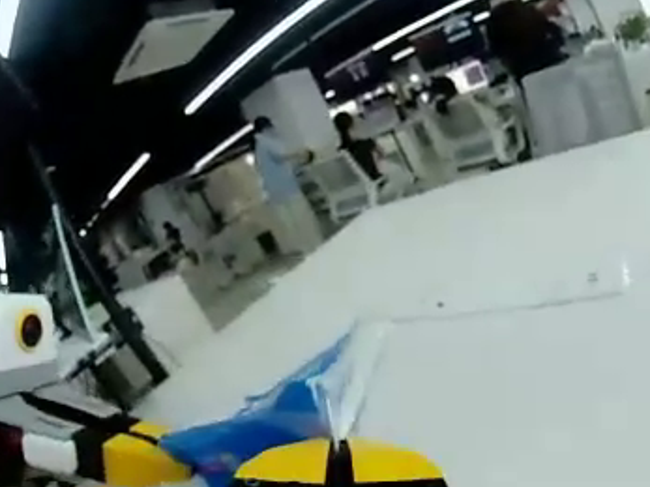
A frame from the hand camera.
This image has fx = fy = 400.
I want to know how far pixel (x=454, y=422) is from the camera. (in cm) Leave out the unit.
29.9

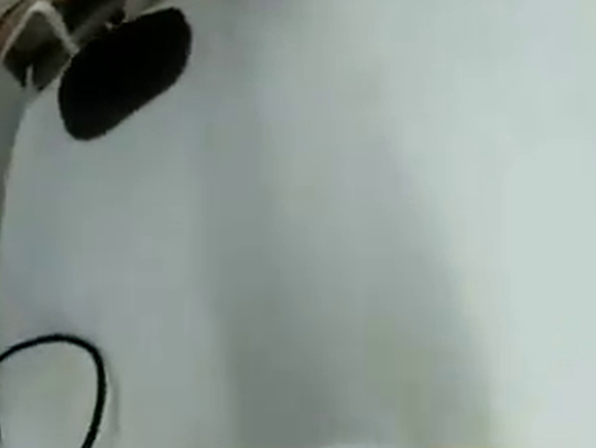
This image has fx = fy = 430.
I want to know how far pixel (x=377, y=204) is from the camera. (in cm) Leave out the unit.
14.7

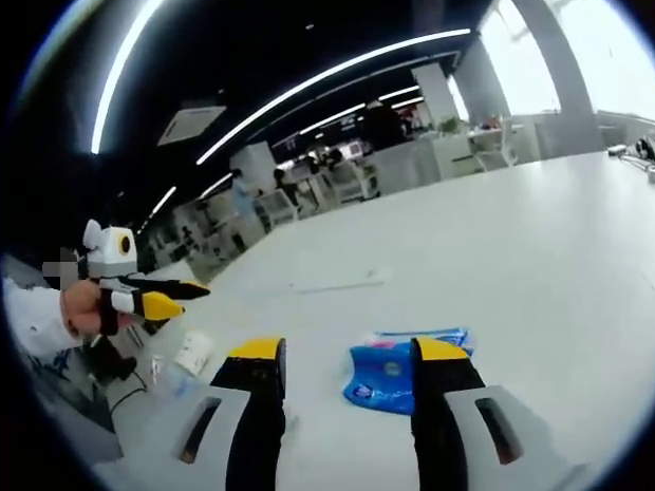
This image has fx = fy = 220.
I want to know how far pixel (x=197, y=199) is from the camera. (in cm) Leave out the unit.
465.6

